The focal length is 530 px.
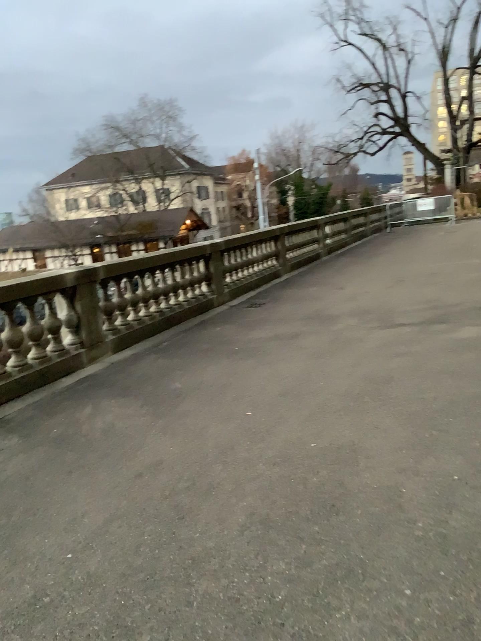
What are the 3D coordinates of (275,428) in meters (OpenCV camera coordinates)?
(0.24, 0.76, 3.52)

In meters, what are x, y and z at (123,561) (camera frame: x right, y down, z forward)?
(-0.51, 1.09, 2.33)

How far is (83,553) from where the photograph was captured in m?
2.42

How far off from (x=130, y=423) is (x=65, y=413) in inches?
31.9

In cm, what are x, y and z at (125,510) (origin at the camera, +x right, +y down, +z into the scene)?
(-59, 102, 273)

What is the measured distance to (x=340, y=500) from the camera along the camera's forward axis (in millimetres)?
2582

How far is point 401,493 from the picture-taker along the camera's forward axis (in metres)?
2.58

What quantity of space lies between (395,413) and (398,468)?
749 mm

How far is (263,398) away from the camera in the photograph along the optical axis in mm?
4133

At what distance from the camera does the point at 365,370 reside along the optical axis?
4.51 meters

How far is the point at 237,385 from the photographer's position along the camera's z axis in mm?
4535

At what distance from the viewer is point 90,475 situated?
125 inches

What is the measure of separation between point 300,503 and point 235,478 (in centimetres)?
46

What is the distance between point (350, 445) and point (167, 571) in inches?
53.0

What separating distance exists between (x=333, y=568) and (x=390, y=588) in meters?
0.24

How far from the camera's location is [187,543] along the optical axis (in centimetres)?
240

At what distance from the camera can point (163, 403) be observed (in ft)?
14.3

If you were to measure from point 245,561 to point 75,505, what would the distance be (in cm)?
110
